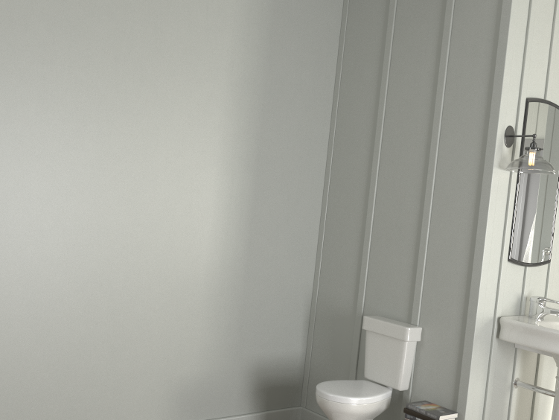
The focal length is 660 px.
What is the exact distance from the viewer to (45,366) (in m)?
3.08

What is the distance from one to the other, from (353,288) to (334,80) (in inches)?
51.3

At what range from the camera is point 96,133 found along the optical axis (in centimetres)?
316

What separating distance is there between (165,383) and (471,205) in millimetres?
1858

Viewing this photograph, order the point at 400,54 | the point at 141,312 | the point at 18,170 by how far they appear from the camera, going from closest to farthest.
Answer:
1. the point at 18,170
2. the point at 141,312
3. the point at 400,54

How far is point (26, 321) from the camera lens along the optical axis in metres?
3.01

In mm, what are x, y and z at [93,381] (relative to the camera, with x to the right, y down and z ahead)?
(-929, 856, 3243)

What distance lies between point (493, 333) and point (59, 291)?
7.10 ft

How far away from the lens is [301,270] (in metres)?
4.09

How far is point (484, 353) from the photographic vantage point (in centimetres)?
334

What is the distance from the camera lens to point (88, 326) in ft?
10.5

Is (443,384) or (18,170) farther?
(443,384)

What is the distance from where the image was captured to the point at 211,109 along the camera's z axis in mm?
3579

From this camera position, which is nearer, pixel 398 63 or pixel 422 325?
pixel 422 325

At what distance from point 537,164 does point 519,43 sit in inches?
25.7

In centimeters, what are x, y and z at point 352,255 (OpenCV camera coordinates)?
(43, 27, 394)

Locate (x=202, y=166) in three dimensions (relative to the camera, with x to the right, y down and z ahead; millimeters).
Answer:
(-417, -236, 3570)

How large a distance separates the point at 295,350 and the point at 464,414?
118cm

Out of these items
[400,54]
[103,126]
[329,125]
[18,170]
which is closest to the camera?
[18,170]

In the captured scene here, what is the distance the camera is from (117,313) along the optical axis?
330cm

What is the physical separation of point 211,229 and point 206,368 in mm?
783

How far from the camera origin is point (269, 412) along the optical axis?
3.99 meters
